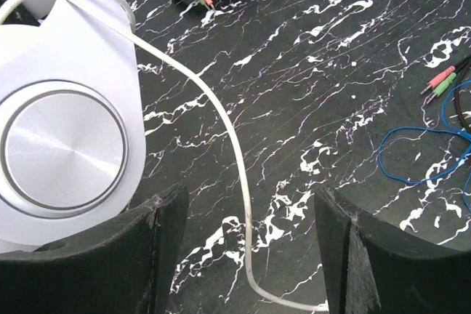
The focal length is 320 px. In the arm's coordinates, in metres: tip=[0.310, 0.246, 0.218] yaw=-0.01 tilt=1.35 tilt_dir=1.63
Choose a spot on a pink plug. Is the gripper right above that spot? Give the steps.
Pink plug: pixel (441, 76)
Spot straight below the gripper: (317, 255)
Offset right in the image ≈ 0.157 m
Offset up in the image ≈ 0.181 m
Image right, in the arm's axes = (cos(yaw), sin(yaw)) = (cos(-0.01), sin(-0.01)) = (1.000, -0.010)
Image up, in the arm's axes = (-sin(yaw), cos(yaw)) = (0.010, 1.000)
Move = offset right × image right + offset up × image up = 0.157 × (1.000, -0.010) + 0.181 × (0.010, 1.000) = (0.159, 0.179) m
Target = tip + move = (0.310, 0.246) + (0.159, 0.179) = (0.469, 0.425) m
Length of the move = √(0.159² + 0.179²) = 0.239 m
Lined up (within 0.02 m)? 0.239 ≥ 0.02, so no
